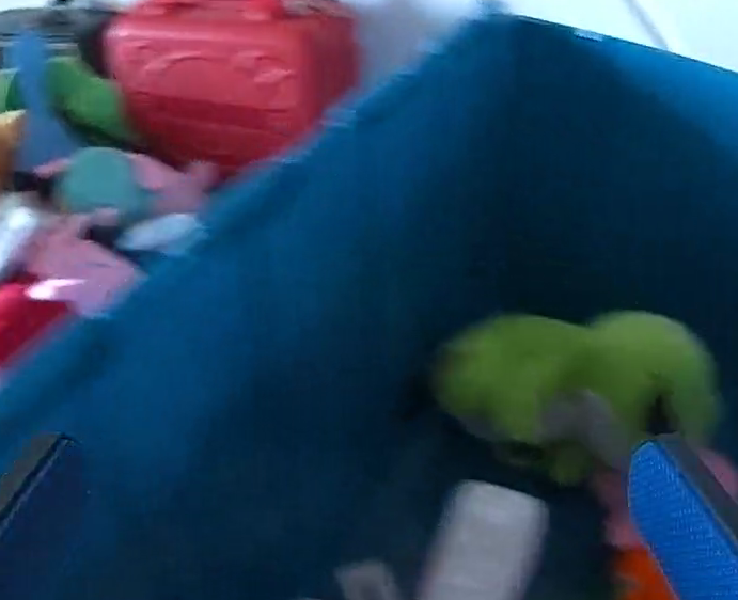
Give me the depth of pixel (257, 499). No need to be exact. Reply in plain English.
Depth: 0.34 m.
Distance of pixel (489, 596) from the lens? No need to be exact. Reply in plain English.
It's about 0.32 m away.
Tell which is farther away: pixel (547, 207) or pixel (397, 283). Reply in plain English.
My answer is pixel (547, 207).
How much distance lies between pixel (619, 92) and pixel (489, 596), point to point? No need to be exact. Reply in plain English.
Estimated: 0.38 m.
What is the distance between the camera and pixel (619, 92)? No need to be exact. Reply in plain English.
Roughly 0.47 m from the viewpoint.
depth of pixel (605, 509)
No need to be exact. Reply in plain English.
It's 0.46 m away.
